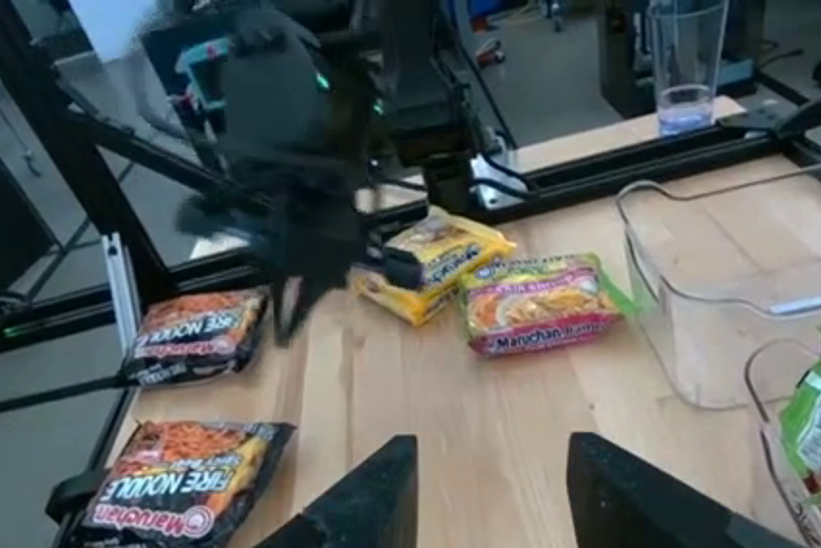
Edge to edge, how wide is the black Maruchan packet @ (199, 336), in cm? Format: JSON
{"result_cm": 12.7}
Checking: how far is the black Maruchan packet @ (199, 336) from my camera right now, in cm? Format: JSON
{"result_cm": 61.1}
